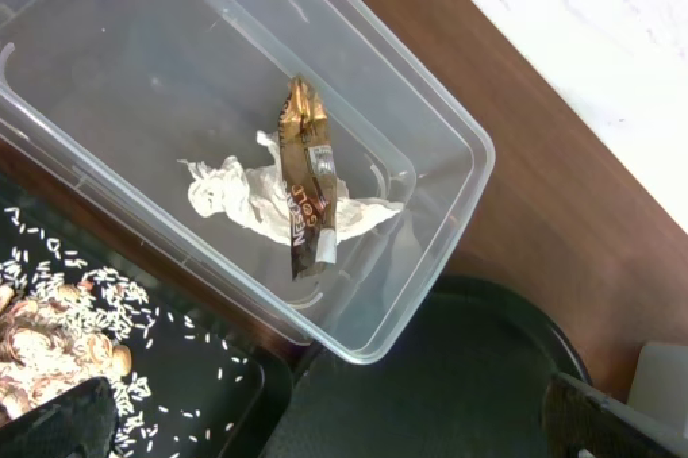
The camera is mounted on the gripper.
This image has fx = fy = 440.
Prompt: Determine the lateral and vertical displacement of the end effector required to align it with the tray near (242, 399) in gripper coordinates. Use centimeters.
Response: left 6.5; down 16.8

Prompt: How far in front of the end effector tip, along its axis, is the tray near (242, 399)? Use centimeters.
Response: 16.4

